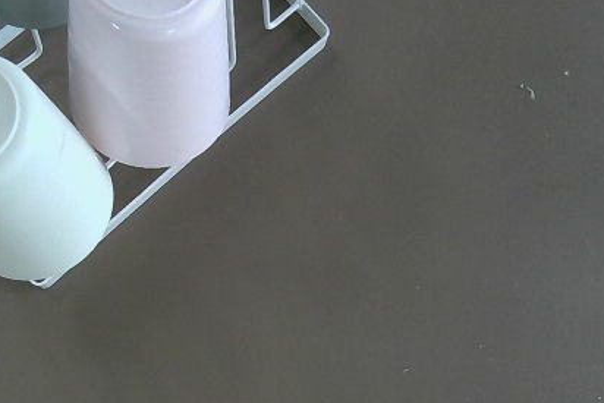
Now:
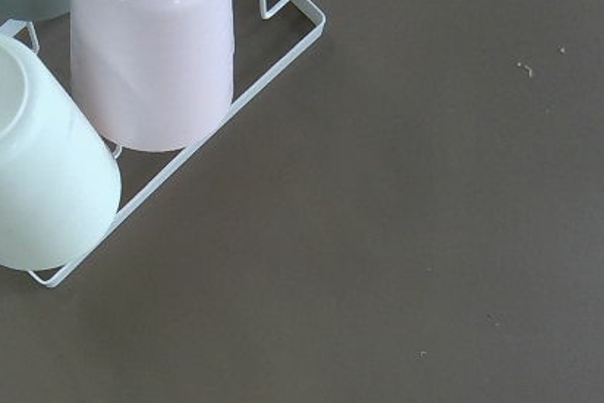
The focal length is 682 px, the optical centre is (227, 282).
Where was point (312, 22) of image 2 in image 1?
[317, 34]
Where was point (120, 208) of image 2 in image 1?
[114, 216]
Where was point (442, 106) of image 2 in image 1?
[440, 125]
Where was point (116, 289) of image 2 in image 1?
[108, 292]
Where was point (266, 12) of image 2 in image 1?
[269, 23]
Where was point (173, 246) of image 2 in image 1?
[166, 253]
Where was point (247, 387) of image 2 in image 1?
[231, 395]
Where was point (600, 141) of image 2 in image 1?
[597, 168]
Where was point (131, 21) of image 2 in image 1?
[125, 48]
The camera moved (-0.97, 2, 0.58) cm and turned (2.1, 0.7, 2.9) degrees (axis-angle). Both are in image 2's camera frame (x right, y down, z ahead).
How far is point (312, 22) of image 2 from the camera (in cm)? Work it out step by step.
In image 1: (317, 34)
Lens distortion: small
With the camera's turn undone = (317, 34) rotated by (-2.1, -0.7, -2.9) degrees = (296, 58)
Shift in y = 58 − 22 = 36 px
Pixels from centre = 58 − 282 = -224 px
Depth = (focal length × move down − pixels from centre × move ahead) ÷ shift = (682 × 2 − (-224) × 0.58) ÷ 36 = (1364 − (-129.92)) ÷ 36 = 1493.92 ÷ 36 = 41.5 cm
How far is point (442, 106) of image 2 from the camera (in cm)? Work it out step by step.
In image 1: (440, 125)
Lens distortion: small
With the camera's turn undone = (440, 125) rotated by (-2.1, -0.7, -2.9) degrees = (422, 141)
Shift in y = 141 − 106 = 35 px
Pixels from centre = 141 − 282 = -141 px
Depth = (focal length × move down − pixels from centre × move ahead) ÷ shift = (682 × 2 − (-141) × 0.58) ÷ 35 = (1364 − (-81.78)) ÷ 35 = 1445.78 ÷ 35 = 41.3 cm
